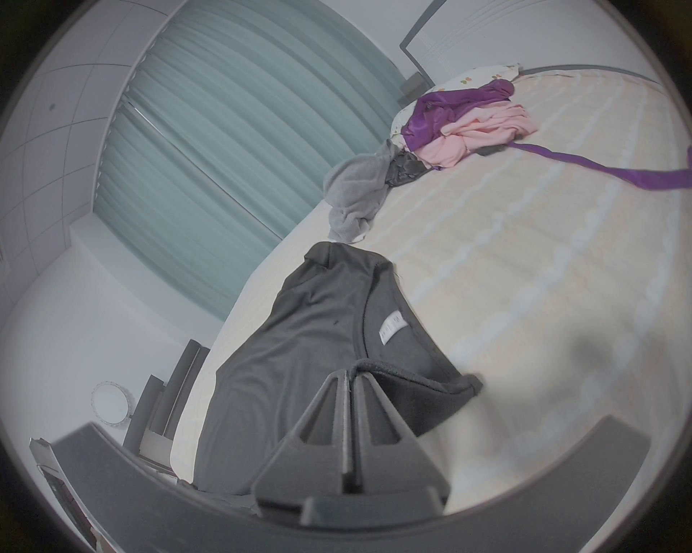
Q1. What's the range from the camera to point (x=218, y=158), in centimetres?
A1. 120.7

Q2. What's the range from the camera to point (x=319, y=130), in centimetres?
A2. 118.0

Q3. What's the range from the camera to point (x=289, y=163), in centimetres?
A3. 130.9

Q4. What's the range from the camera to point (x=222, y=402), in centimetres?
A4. 34.2

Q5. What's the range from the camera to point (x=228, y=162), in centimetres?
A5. 124.2

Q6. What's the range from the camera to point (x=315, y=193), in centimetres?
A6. 146.2

